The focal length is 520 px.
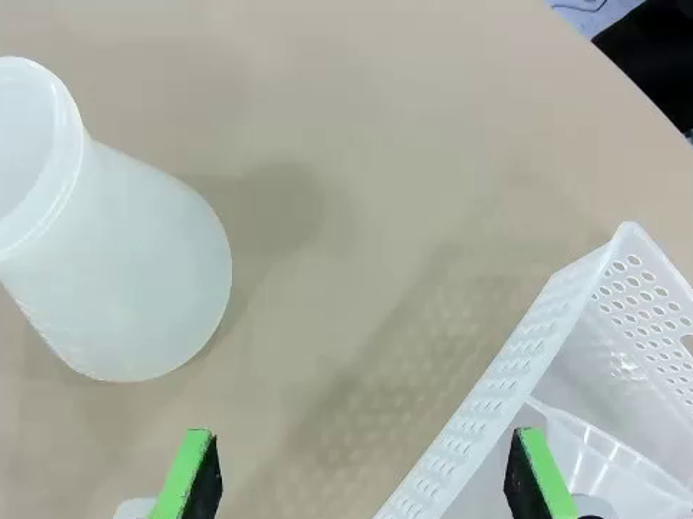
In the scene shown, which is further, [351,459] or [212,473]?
[351,459]

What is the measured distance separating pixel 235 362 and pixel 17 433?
128 mm

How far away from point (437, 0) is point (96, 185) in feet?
0.932

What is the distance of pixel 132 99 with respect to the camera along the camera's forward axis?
0.880ft

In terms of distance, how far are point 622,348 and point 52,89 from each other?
0.319 m

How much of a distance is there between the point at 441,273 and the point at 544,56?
0.588ft

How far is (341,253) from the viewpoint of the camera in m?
0.271

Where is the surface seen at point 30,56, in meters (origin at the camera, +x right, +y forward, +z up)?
(-0.196, 0.263, 0.130)

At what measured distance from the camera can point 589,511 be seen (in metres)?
0.093

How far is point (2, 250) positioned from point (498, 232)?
25.4cm

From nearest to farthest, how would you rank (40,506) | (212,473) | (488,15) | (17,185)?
1. (17,185)
2. (212,473)
3. (40,506)
4. (488,15)

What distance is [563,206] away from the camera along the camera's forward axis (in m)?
0.301

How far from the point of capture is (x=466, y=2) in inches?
12.66

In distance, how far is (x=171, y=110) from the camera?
27.1 cm

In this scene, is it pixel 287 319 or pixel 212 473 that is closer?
pixel 212 473

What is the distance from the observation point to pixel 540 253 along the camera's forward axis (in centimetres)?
29.1

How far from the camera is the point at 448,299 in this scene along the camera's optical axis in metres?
0.276

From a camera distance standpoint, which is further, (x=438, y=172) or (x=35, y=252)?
(x=438, y=172)

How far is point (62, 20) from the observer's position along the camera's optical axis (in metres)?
0.271

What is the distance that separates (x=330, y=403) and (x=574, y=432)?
14.8cm

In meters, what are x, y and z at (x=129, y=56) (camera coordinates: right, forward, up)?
(-0.128, 0.273, 0.122)

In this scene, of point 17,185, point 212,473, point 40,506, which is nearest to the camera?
point 17,185

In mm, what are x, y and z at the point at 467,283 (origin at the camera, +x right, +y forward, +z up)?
(67, 279, -13)
